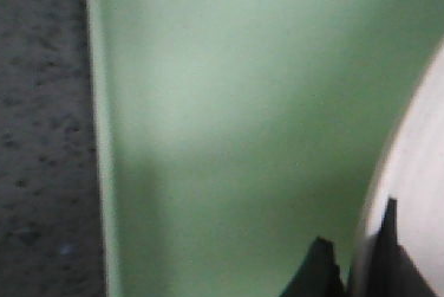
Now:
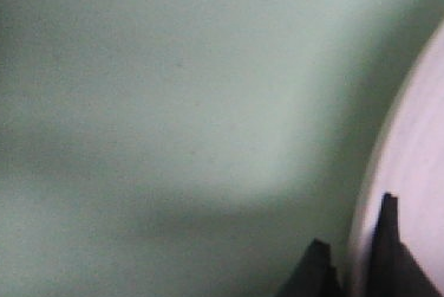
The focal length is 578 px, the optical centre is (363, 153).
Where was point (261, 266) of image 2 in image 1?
[326, 166]
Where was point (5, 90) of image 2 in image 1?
[166, 58]
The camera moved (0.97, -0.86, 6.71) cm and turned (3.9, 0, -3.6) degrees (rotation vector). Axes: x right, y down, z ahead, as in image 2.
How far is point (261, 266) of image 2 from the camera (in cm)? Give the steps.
In image 1: (326, 166)
Lens distortion: small
Without the rotation = (326, 166) rotated by (-3.9, 0, 3.6) degrees = (324, 203)
Shift in x = 324 - 261 = 63 px
Pixels from centre = 324 - 363 = -39 px
Depth = (focal length * move right - pixels from centre * move ahead) / shift = (578 * 0.97 - (-39) * 6.71) / 63 = (560.66 - (-261.69)) / 63 = 822.35 / 63 = 13.1 cm
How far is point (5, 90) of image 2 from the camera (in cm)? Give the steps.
In image 1: (166, 58)
Lens distortion: small
Without the rotation = (166, 58) rotated by (-3.9, 0, 3.6) degrees = (173, 86)
Shift in x = 173 - 5 = 168 px
Pixels from centre = 173 - 363 = -190 px
Depth = (focal length * move right - pixels from centre * move ahead) / shift = (578 * 0.97 - (-190) * 6.71) / 168 = (560.66 - (-1274.9)) / 168 = 1835.56 / 168 = 10.9 cm
